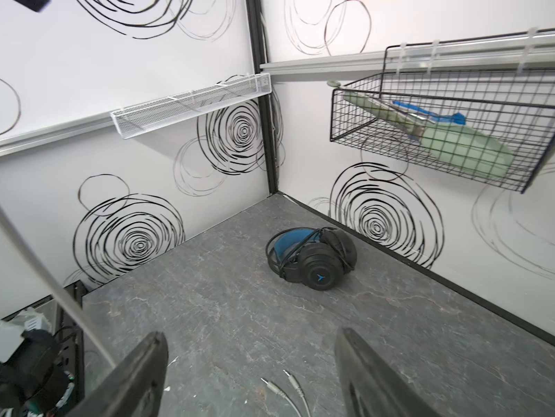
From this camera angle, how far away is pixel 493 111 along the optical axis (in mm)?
398

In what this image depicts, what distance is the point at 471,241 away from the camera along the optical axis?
20.92 inches

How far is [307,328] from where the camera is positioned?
49.0cm

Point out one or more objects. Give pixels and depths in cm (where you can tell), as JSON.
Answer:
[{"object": "black headphones", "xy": [312, 260], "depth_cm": 51.6}, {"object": "white mesh tray", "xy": [191, 108]}, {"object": "black wire basket", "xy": [447, 126]}]

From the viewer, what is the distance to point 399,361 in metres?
0.435

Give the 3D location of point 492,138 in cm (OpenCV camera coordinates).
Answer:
(26.3, -8.1, 32.1)

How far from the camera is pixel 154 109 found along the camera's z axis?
1.868 ft

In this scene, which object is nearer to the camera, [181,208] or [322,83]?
[322,83]

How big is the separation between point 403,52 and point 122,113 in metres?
0.606

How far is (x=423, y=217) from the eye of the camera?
593mm

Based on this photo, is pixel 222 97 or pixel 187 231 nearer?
pixel 222 97

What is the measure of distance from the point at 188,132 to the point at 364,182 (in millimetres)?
541

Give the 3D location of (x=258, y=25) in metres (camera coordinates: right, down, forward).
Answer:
(-0.060, -0.520, 0.701)

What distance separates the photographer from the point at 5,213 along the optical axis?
1.569ft

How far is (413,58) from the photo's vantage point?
440mm

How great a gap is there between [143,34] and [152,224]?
49.4 centimetres

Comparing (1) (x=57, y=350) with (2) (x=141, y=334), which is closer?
(1) (x=57, y=350)

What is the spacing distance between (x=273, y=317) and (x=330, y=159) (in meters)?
0.463
